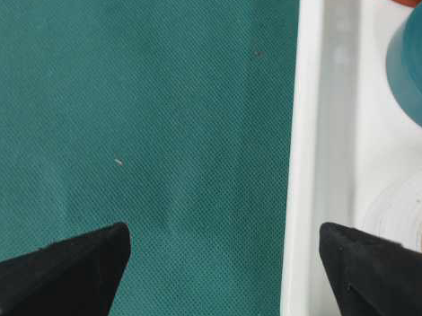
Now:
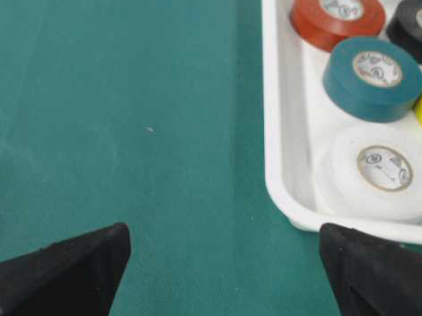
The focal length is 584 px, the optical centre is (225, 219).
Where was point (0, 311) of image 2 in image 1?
on the gripper
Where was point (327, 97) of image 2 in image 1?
[389, 91]
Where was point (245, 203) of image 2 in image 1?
[251, 288]
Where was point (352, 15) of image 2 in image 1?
out of view
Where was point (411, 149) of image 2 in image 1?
out of view
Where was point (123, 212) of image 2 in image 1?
hidden
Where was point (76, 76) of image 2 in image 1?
[9, 62]
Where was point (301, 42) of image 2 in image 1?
out of view
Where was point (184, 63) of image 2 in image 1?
[176, 29]
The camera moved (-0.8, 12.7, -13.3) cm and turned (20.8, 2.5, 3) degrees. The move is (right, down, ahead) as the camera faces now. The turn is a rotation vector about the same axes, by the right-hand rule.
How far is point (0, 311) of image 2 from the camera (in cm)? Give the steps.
In image 1: it moves with the camera, so can't triangulate
Depth ≈ 8.9 cm
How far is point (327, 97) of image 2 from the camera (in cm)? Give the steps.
In image 1: (389, 91)
Lens distortion: small
Without the rotation = (389, 91) rotated by (-20.8, -2.5, -3) degrees = (358, 298)
Parallax in y = 298 − 97 = 201 px
Pixels from centre = 298 − 219 = 79 px
Depth = (focal length × move down − pixels from centre × move ahead) ÷ parallax = (584 × 12.7 − 79 × (-13.3)) ÷ 201 = (7416.8 − (-1050.7)) ÷ 201 = 8467.5 ÷ 201 = 42.1 cm
